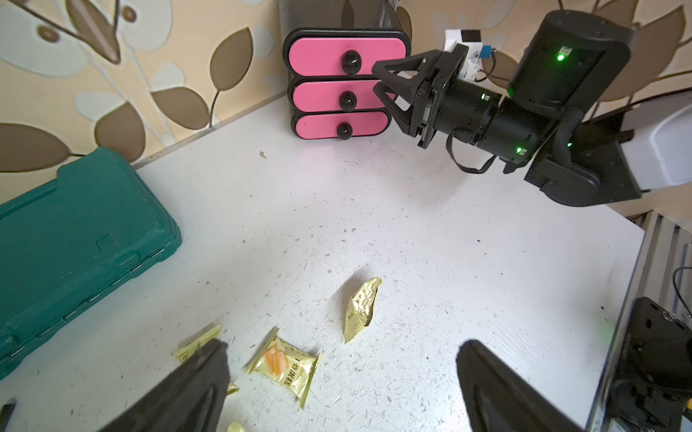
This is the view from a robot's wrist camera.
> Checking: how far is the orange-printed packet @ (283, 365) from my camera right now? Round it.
28 centimeters
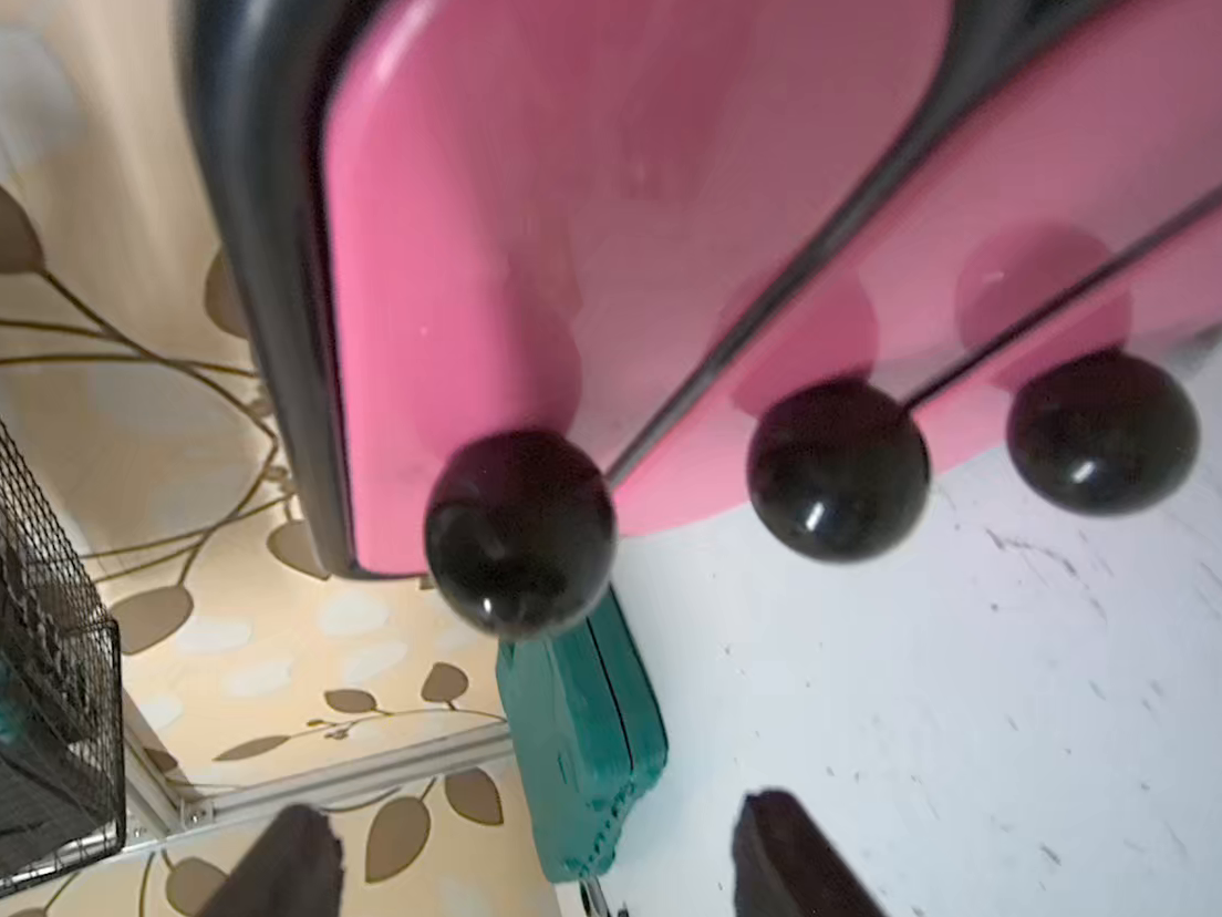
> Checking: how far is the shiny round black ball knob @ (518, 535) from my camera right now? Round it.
10 centimeters
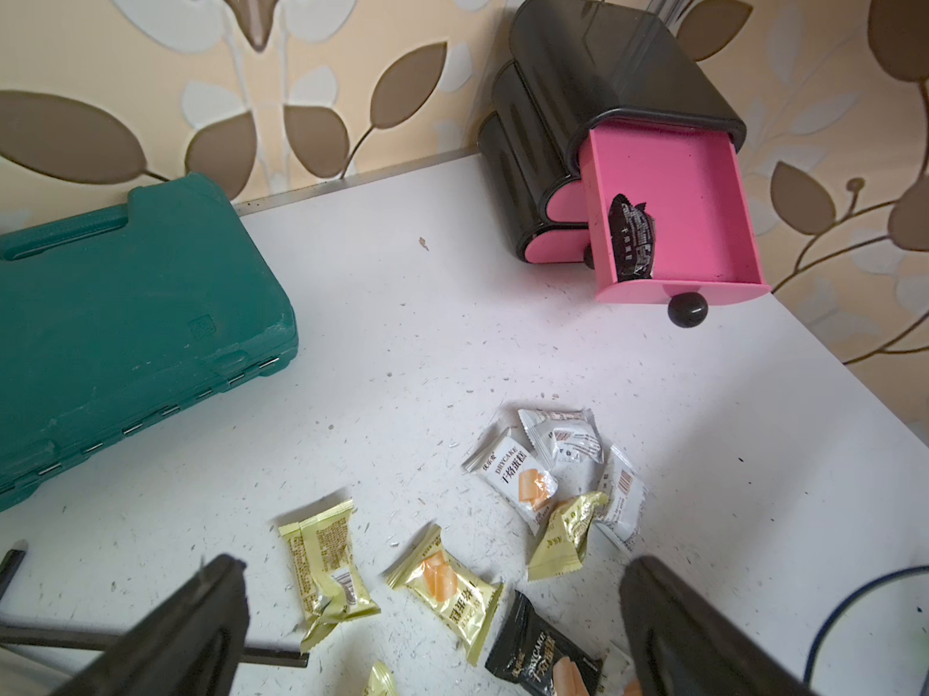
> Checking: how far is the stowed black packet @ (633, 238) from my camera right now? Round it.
34 centimeters
